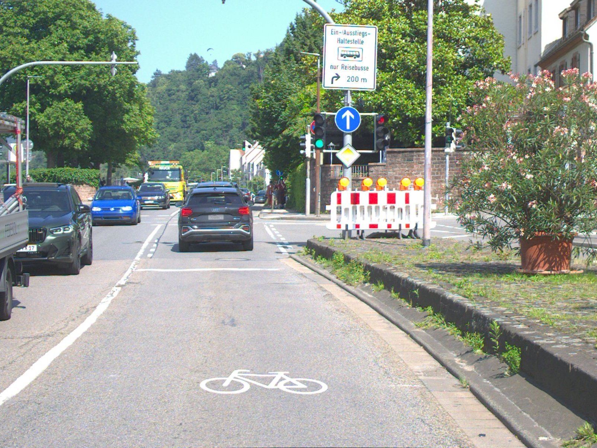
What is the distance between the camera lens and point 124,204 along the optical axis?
46.6 metres

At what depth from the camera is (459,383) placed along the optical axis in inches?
397

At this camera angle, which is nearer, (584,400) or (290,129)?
(584,400)

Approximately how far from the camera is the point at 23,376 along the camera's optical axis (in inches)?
414

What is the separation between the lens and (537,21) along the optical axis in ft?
210

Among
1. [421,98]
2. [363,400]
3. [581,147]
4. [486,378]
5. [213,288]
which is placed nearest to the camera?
[363,400]

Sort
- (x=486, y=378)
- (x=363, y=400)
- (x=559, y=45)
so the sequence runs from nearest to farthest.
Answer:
(x=363, y=400) → (x=486, y=378) → (x=559, y=45)

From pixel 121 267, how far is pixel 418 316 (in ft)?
34.8

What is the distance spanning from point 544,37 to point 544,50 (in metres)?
0.63

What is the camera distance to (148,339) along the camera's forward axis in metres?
13.1

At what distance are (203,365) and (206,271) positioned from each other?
39.2 ft

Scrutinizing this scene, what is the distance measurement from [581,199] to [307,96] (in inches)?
1983

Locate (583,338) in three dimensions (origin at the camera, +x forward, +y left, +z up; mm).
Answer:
(9301, -2080, -833)

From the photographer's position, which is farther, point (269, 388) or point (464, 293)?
point (464, 293)

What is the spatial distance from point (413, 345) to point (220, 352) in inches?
75.3

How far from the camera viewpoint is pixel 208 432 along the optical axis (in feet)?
26.5

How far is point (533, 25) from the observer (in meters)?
67.2

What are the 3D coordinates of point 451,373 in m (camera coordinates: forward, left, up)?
(10.74, -1.28, -1.25)

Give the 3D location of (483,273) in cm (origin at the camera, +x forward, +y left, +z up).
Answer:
(1645, -239, -64)

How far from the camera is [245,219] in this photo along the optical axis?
29.7 m

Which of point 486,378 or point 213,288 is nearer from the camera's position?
point 486,378

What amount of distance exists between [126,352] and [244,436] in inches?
171

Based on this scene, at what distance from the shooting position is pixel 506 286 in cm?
1448
